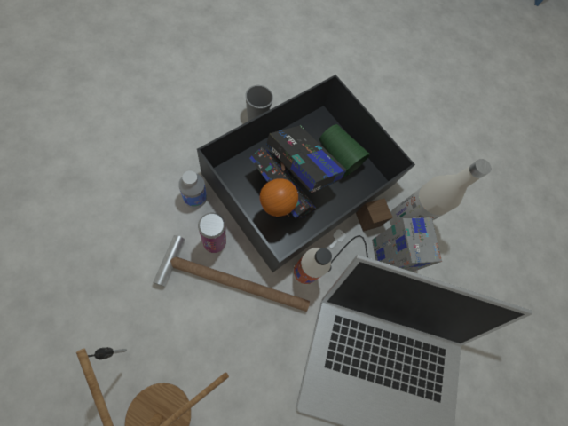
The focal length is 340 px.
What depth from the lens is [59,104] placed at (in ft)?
2.780

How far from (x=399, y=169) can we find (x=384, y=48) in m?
0.472

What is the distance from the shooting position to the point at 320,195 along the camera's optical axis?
0.864 m

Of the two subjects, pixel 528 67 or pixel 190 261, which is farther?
pixel 528 67

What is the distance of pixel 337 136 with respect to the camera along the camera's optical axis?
83.9 cm

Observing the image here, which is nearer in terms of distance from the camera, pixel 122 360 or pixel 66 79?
pixel 122 360

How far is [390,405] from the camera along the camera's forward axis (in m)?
0.713

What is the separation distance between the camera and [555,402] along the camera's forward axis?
0.777 meters

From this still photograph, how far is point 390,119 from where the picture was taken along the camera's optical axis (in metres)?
0.981

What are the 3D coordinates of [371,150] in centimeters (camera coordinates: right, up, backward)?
(22.9, 16.4, -89.3)

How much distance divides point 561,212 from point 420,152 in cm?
43.2

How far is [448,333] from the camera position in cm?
74.4

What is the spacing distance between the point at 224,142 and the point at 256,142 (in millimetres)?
128

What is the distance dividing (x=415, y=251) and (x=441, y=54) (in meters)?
0.768

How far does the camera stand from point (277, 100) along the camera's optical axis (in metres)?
0.946

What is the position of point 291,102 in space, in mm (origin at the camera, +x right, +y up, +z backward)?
(18, 265, -817)

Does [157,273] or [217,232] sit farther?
[157,273]
